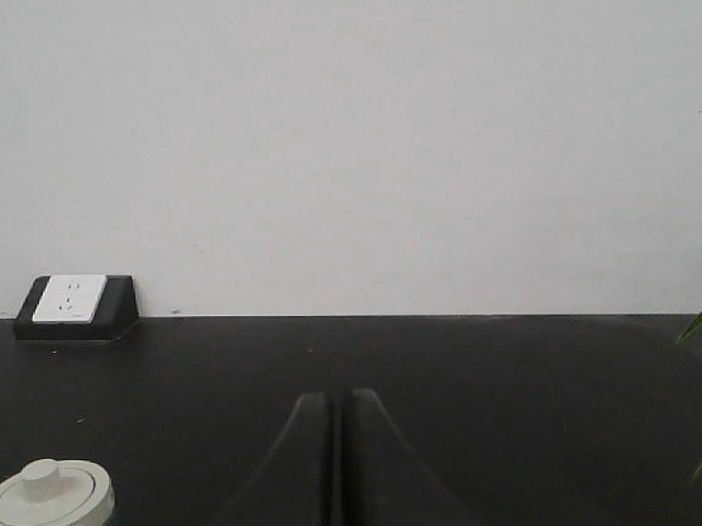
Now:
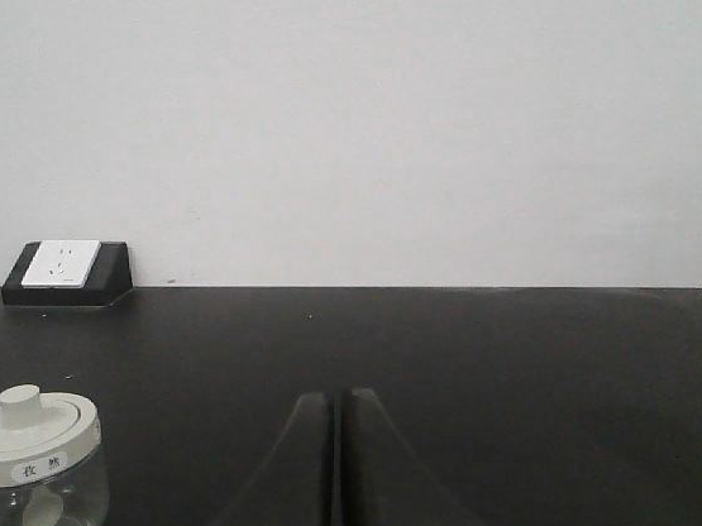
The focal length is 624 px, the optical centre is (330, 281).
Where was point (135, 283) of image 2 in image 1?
[141, 314]
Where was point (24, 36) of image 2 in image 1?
[30, 81]
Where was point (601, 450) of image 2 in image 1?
[582, 498]
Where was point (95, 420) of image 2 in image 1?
[109, 489]
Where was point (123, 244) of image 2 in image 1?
[128, 277]
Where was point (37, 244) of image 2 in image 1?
[46, 279]
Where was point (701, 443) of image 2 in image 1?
[676, 489]
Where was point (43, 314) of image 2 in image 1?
[54, 349]
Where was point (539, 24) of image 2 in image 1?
[527, 66]
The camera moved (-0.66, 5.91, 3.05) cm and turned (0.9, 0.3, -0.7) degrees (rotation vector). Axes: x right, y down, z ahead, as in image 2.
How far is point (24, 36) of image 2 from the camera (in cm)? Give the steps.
In image 1: (30, 81)
Lens distortion: small
Without the rotation = (30, 81) rotated by (-0.9, -0.3, 0.7) degrees = (30, 88)
Shift in y = 88 - 36 = 52 px
Pixels from centre = 88 - 281 = -193 px
Depth = (focal length · move down - pixels from centre · move ahead) / shift = (624 · 5.91 - (-193) · 3.05) / 52 = (3687.84 - (-588.65)) / 52 = 4276.49 / 52 = 82.2 cm
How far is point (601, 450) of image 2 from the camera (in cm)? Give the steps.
In image 1: (582, 498)
Lens distortion: small
Without the rotation = (582, 498) rotated by (-0.9, -0.3, 0.7) degrees = (577, 512)
Shift in y = 512 - 450 = 62 px
Pixels from centre = 512 - 281 = 231 px
Depth = (focal length · move down - pixels from centre · move ahead) / shift = (624 · 5.91 - 231 · 3.05) / 62 = (3687.84 - 704.55) / 62 = 2983.29 / 62 = 48.1 cm
